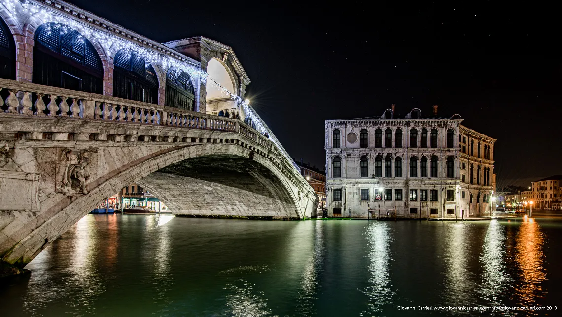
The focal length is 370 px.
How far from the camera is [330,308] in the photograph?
8.05 meters

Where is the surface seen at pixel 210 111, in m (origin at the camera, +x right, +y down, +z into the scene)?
(-5.20, -3.43, 27.00)

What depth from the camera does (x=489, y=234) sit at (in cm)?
2289

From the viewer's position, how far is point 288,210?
105ft

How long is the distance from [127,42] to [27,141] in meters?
7.42

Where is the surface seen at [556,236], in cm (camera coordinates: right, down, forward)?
(1647, 468, 2197)

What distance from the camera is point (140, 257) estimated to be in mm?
13500

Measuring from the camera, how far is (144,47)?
51.1ft

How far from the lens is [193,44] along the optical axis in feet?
64.8

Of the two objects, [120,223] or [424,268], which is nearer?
[424,268]

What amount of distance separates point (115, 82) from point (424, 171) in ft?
104

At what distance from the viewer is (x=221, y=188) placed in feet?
93.2

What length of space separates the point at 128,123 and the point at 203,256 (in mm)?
6007

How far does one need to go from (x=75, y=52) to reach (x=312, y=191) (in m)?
24.9

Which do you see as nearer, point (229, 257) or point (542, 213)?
point (229, 257)

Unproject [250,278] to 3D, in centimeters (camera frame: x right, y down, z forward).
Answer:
(-88, 342, 1045)

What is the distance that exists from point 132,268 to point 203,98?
11.5 meters

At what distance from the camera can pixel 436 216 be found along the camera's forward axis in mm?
36969

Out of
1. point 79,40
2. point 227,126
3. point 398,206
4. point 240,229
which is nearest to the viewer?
point 79,40

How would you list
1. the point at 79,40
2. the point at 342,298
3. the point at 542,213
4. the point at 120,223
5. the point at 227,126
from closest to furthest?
the point at 342,298, the point at 79,40, the point at 227,126, the point at 120,223, the point at 542,213

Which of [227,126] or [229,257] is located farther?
[227,126]

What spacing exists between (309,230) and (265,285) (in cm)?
1452

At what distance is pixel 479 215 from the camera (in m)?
42.4
